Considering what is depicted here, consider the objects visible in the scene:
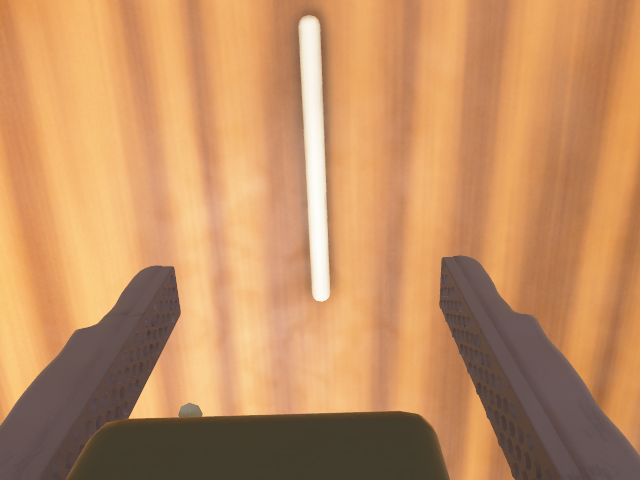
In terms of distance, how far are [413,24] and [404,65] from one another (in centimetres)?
2.0

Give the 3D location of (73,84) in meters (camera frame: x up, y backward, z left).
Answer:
(0.083, -0.289, 0.132)

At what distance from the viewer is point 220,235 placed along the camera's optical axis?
0.32 meters

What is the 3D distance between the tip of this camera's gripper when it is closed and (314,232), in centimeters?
14.1

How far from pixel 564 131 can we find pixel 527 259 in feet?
0.25

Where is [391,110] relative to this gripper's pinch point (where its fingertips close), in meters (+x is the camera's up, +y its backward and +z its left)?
(0.084, -0.125, -0.042)

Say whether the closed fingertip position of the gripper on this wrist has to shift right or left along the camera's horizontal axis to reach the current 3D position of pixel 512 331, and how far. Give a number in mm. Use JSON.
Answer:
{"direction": "right", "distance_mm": 46}

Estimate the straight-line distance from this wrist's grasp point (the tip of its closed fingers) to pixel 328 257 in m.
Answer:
0.15

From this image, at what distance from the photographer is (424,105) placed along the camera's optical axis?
0.29 metres

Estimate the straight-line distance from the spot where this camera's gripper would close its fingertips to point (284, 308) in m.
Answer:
0.17

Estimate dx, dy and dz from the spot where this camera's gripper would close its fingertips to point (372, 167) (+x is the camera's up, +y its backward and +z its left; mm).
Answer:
(55, -137, -33)

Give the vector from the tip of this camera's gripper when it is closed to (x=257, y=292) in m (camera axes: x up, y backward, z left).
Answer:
(-0.018, -0.165, 0.035)

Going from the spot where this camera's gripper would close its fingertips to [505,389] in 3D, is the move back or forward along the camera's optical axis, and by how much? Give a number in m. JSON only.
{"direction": "back", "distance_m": 0.061}

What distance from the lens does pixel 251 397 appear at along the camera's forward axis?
36.1 centimetres

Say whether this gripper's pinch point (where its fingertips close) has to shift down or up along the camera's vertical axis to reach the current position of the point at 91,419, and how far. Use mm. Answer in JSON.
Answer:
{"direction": "down", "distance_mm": 21}

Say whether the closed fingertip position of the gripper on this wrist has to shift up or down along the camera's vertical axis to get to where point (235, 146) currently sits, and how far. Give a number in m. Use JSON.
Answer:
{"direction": "up", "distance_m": 0.066}

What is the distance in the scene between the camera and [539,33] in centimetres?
27.9

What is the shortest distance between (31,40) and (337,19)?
0.523ft

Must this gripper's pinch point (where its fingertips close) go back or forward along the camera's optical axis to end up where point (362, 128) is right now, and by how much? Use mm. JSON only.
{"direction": "forward", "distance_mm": 129}

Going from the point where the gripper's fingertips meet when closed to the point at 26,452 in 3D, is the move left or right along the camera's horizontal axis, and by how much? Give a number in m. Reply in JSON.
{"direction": "left", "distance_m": 0.045}
